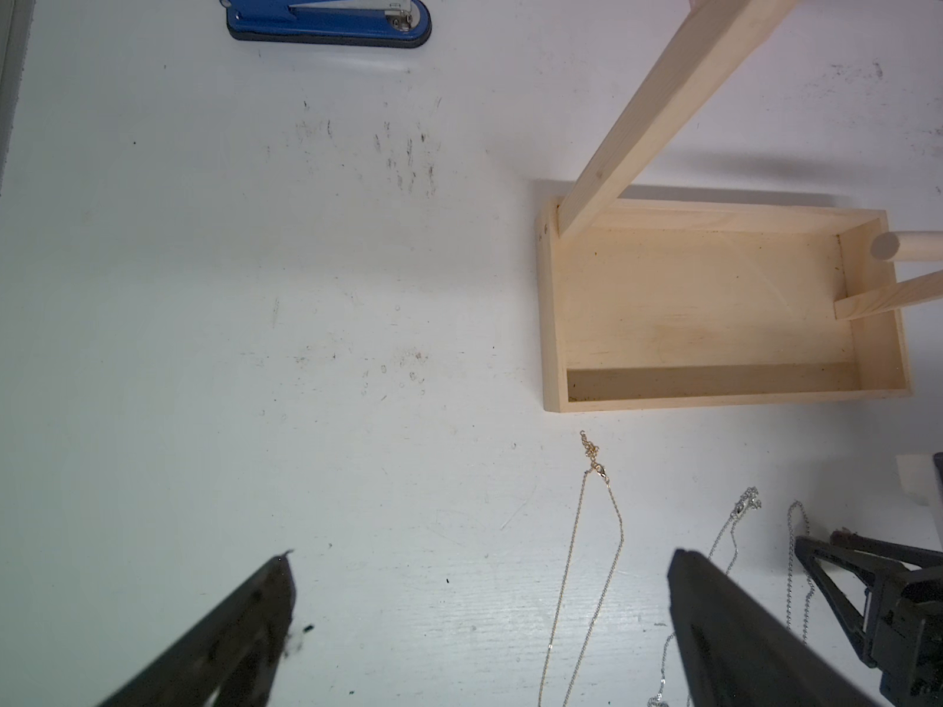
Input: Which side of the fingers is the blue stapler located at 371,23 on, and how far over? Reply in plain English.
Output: Estimate: 9.3 centimeters to the left.
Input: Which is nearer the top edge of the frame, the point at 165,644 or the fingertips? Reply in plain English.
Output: The fingertips are nearer the top of the frame than the point at 165,644.
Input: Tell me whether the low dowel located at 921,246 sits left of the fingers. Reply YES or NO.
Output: NO
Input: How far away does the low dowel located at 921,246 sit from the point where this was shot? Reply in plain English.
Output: Depth: 20.2 centimeters.
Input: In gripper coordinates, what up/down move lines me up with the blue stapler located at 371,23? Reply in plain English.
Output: The gripper should go 16.3 centimeters up.
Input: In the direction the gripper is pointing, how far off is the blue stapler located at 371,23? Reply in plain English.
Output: Around 33.1 centimeters to go.
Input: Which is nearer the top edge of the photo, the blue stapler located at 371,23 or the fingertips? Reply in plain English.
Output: The blue stapler located at 371,23 is closer to the top edge than the fingertips.
